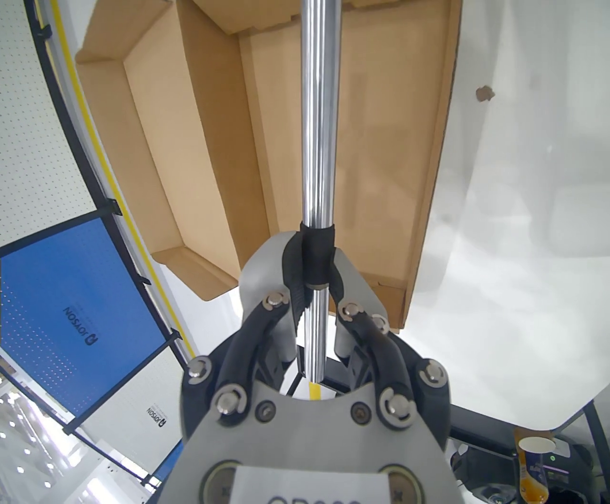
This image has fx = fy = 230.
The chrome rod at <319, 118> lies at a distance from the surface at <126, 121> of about 14 inches.
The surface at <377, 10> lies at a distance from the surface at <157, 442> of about 125 inches.
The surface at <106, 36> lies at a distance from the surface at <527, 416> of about 29 inches.
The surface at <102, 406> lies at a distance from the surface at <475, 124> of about 101 inches.
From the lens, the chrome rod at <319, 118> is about 4 inches away.
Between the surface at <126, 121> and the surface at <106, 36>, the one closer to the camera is the surface at <106, 36>.
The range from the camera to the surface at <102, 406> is 64 inches.
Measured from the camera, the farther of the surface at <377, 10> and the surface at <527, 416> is the surface at <527, 416>.
